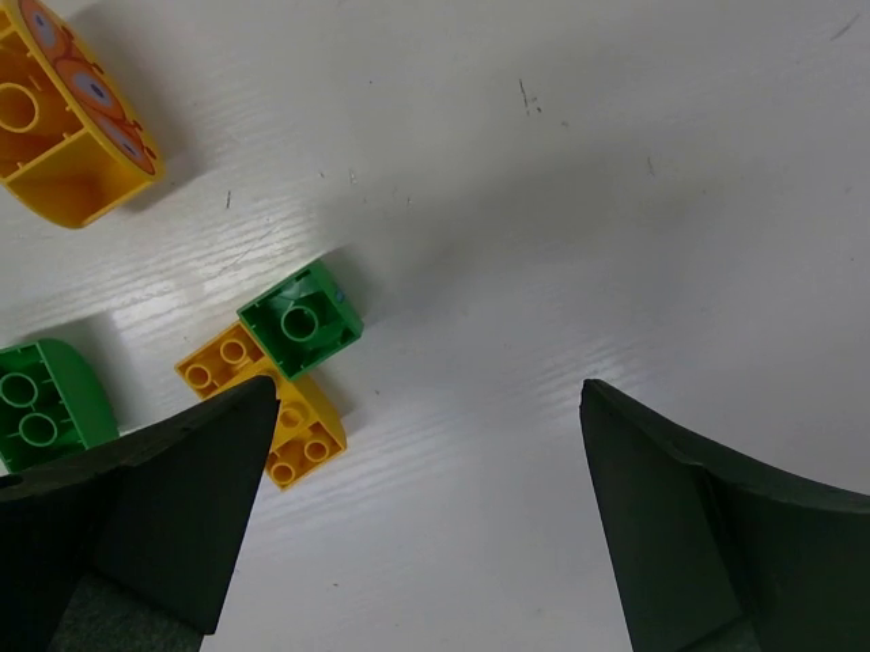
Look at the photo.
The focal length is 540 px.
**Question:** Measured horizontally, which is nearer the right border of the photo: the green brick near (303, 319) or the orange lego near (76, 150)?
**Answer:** The green brick.

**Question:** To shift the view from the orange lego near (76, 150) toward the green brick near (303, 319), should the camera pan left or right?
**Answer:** Right.

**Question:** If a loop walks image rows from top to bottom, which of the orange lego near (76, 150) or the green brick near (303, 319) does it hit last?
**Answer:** The green brick.

